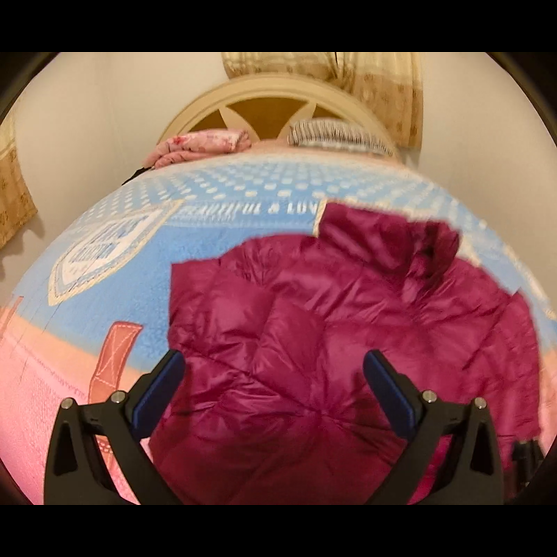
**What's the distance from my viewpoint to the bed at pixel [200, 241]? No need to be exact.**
Close to 31 cm.

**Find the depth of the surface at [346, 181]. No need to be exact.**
Depth: 53 cm.

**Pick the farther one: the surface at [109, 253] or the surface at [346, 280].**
The surface at [109, 253] sits farther back.

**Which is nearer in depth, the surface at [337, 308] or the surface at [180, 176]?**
The surface at [337, 308] sits closer.

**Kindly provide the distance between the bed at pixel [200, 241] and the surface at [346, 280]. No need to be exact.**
Looks like 22 cm.

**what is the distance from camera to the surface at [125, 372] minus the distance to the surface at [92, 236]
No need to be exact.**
Something like -23 cm.

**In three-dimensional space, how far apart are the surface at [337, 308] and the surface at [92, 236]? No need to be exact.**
It's about 57 cm.

